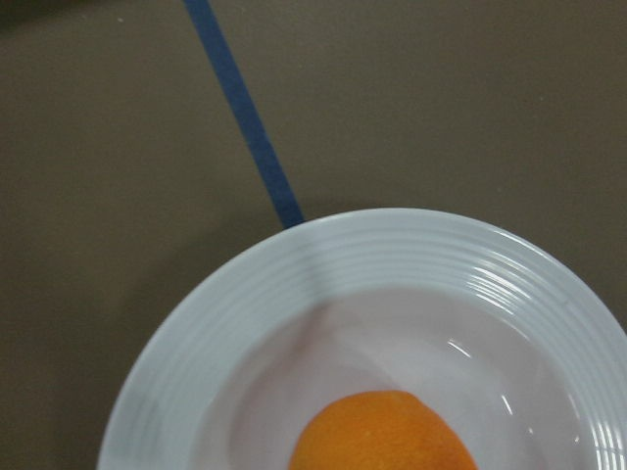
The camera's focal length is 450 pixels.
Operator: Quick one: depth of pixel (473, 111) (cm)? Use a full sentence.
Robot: The distance from the camera to pixel (473, 111) is 21.9 cm.
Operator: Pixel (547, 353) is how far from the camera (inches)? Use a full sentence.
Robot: Pixel (547, 353) lies at roughly 7.4 in from the camera.
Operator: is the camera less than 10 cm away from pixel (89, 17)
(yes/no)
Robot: no
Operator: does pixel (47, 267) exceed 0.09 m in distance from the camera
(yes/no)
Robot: yes
